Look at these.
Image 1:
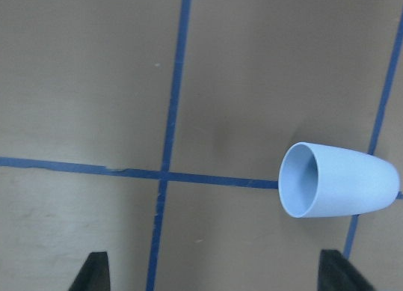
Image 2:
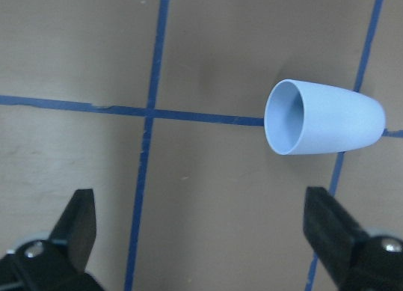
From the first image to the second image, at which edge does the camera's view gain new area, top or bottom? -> Bottom
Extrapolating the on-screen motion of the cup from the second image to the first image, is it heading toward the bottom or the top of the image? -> The bottom
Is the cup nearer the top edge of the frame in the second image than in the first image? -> Yes
